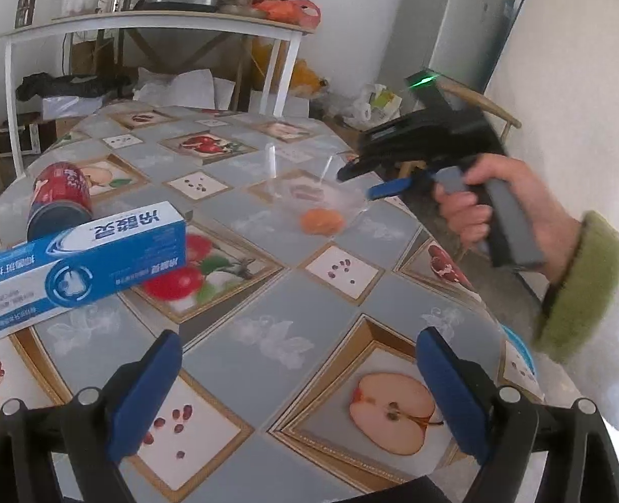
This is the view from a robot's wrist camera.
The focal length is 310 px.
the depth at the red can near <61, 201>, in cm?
17.7 centimetres.
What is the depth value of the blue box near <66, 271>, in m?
0.163 metres.
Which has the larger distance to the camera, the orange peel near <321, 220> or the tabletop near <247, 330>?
The orange peel.
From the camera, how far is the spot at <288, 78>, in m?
0.928 metres.
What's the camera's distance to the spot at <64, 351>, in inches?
6.0 inches.
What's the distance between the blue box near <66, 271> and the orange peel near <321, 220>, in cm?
25.2 centimetres.
